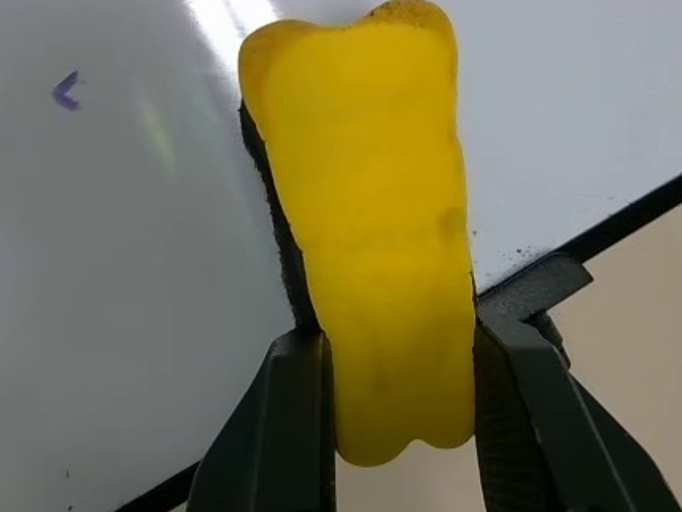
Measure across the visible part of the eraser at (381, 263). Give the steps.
Physical size ≈ 6.1 cm
Opposite edges: (339, 26), (414, 440)
Size in pixels = √((414 − 339)² + (440 − 26)²) = 421 px
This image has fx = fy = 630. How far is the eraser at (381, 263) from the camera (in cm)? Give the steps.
Depth = focal length × physical size / size in pixels = 630 × 6.1 / 421 = 9.1 cm
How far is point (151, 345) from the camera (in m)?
0.115
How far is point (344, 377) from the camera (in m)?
0.090
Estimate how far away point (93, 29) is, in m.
0.112
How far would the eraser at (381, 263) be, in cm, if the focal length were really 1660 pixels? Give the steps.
Depth = focal length × physical size / size in pixels = 1660 × 6.1 / 421 = 24.1 cm
